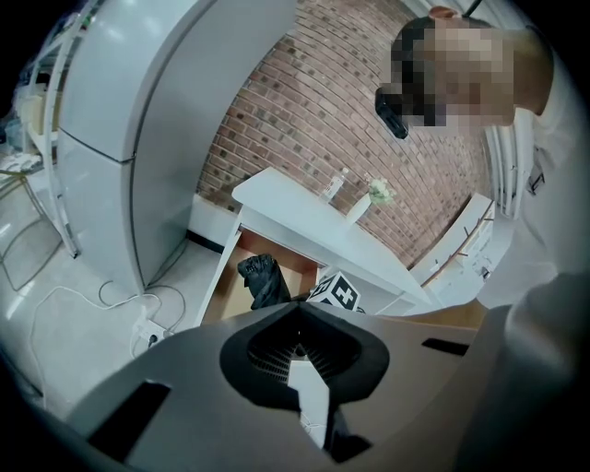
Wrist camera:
How far away from the viewer does the brick wall at [351, 120] sit, in m?
0.625 m
Quick one: depth of point [273, 148], in m?
0.693 m
What is the distance between the camera and point [223, 285], in m?
0.356 m
Can you tell me which is farther away, point [195, 232] or point [324, 360]?
point [195, 232]
Depth to point [218, 247], please. Measure in m.
0.957 m
How far back from the lens is point [426, 258], in m?
1.239 m
Point [326, 119] is how far from the camera, in m?
0.622 m
In the actual world, the brick wall at [351, 120] is how far from point [218, 247], in m?
1.206 m
